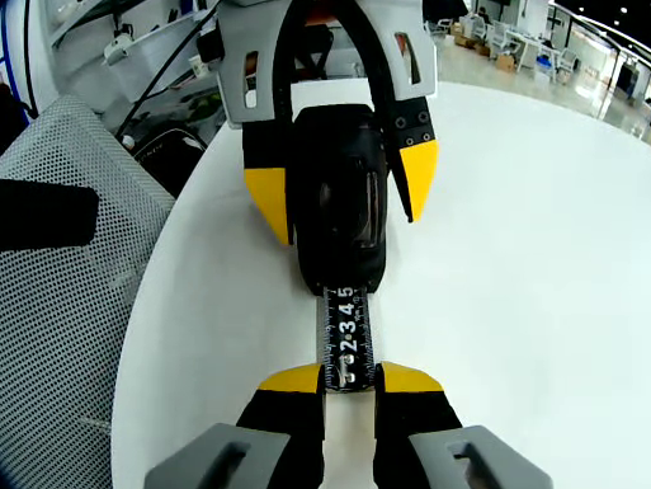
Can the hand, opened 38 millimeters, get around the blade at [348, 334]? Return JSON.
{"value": true}

